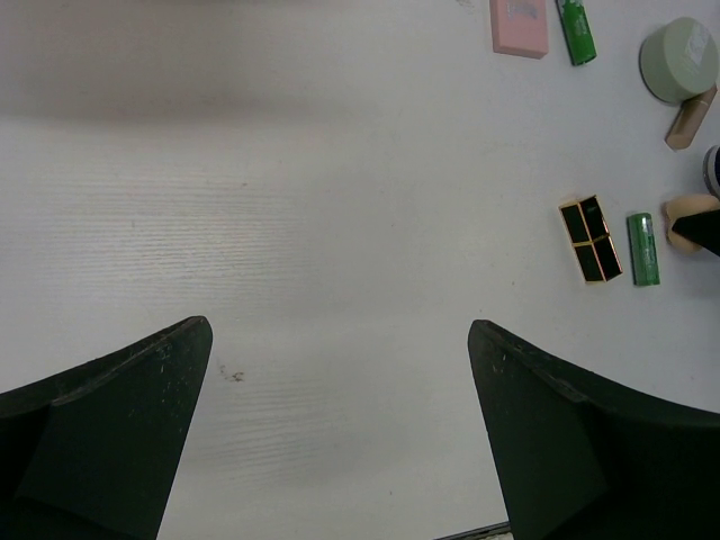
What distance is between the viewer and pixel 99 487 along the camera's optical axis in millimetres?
87

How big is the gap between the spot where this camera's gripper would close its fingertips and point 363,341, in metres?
0.175

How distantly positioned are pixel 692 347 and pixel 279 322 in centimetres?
41.1

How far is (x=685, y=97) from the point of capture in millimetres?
429

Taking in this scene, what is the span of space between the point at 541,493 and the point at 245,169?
0.875ft

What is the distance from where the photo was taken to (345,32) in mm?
332

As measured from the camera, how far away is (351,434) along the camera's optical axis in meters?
0.314

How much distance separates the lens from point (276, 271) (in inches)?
11.96

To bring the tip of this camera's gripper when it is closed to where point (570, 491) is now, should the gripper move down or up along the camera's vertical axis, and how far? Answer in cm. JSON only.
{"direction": "down", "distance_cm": 2.3}

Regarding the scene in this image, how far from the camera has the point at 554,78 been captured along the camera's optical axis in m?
0.396

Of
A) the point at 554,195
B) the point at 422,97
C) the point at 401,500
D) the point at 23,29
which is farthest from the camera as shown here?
the point at 554,195

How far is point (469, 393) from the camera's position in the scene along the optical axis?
1.139 feet

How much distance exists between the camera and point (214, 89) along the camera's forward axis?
0.298 meters

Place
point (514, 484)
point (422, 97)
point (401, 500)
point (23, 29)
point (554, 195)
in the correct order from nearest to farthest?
point (514, 484) < point (23, 29) < point (401, 500) < point (422, 97) < point (554, 195)

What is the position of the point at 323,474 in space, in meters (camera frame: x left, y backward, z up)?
(0.022, -0.306, -0.138)

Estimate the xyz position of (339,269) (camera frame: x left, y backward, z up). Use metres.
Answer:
(0.012, -0.319, 0.005)

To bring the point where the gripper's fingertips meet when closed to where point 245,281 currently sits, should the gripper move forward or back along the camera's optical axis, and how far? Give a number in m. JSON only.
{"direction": "forward", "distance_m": 0.147}

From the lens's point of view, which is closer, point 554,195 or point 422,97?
point 422,97

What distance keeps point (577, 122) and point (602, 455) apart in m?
0.408

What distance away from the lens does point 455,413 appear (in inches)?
13.46

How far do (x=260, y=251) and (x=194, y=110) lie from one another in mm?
104

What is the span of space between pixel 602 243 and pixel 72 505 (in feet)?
1.322

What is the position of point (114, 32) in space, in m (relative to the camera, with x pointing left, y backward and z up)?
(0.156, -0.280, 0.158)

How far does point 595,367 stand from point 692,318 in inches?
5.35

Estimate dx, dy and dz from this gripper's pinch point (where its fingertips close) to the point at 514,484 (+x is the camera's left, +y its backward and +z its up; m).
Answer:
(-0.045, 0.040, -0.035)

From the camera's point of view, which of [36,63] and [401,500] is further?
[401,500]
